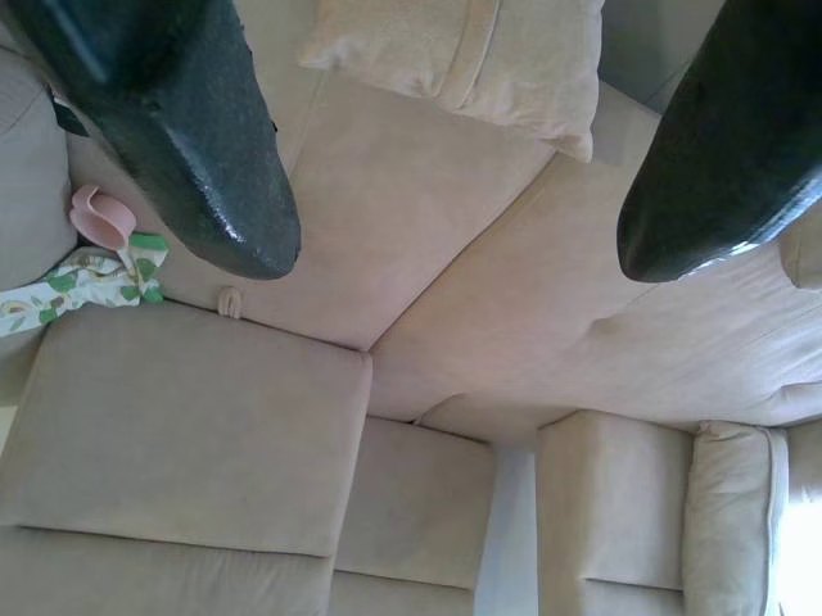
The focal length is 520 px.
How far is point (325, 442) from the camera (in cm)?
94.9
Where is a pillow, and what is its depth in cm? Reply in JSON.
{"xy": [511, 63], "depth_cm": 40.3}
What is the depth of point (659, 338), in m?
0.925
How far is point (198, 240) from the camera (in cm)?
7.6
